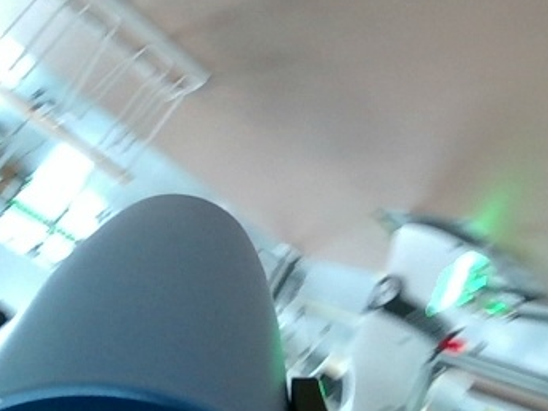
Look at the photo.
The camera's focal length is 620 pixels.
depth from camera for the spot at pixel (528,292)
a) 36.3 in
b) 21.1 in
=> a) 36.3 in
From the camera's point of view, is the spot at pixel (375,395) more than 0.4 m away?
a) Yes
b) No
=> a) Yes
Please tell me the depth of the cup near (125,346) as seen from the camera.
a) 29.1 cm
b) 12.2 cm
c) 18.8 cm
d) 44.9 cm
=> b) 12.2 cm
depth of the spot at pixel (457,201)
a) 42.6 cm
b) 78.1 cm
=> b) 78.1 cm
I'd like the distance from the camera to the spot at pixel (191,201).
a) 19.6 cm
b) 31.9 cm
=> a) 19.6 cm
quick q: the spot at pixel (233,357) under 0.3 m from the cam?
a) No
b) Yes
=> b) Yes
